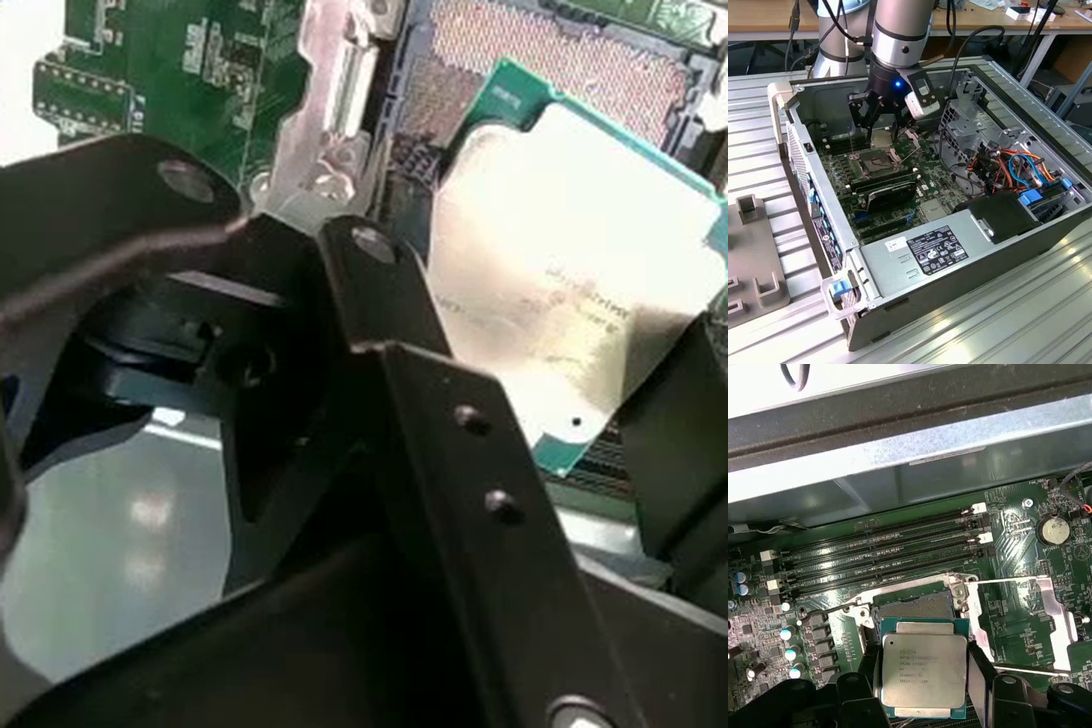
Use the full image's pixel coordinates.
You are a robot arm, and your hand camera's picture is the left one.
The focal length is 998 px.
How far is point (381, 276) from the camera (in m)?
0.115
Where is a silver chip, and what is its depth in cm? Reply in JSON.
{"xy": [574, 279], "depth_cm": 15.0}
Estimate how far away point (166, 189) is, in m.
0.105
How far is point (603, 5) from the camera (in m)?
0.186
